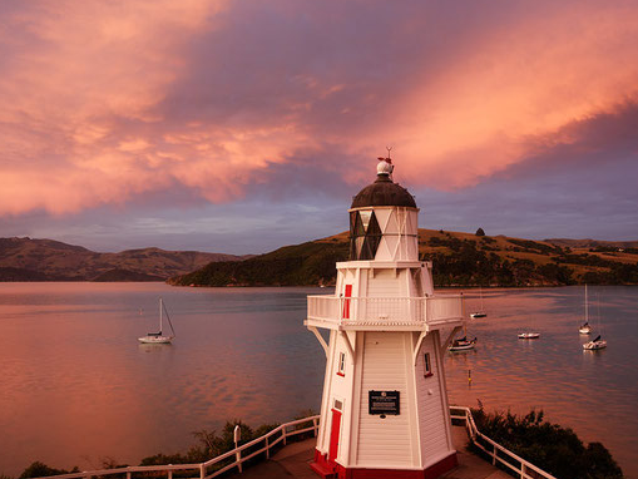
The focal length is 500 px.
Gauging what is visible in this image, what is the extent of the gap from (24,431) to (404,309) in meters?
29.4

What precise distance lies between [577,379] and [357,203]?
3970cm

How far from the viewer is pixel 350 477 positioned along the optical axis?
516 inches

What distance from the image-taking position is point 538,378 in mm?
44855

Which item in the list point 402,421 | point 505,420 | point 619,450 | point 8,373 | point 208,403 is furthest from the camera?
point 8,373

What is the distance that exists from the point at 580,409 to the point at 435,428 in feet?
86.5

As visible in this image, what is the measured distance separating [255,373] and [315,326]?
35259 millimetres

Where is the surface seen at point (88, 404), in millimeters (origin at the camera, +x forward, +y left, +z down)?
(38094, 17568, 12584)

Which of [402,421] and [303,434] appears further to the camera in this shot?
[303,434]

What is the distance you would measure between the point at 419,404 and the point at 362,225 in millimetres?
5101

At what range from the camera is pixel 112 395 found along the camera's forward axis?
40715 mm

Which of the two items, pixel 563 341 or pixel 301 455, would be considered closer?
pixel 301 455

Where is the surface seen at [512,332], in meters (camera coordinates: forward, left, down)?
(74.49, -28.83, 13.99)

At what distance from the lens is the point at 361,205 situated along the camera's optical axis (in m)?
14.4

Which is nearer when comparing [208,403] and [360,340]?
[360,340]

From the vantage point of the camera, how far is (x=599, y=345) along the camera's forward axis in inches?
2338

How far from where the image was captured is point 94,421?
3343 centimetres

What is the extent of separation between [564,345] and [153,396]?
50.4 metres

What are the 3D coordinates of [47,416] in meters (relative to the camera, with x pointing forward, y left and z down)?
(34.85, 18.96, 12.39)

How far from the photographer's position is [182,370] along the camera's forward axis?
51.1 m

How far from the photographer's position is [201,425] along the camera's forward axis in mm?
31640

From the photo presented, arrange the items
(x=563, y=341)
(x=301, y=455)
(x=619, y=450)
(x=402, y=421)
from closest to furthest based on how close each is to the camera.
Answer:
1. (x=402, y=421)
2. (x=301, y=455)
3. (x=619, y=450)
4. (x=563, y=341)

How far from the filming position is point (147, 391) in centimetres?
4205
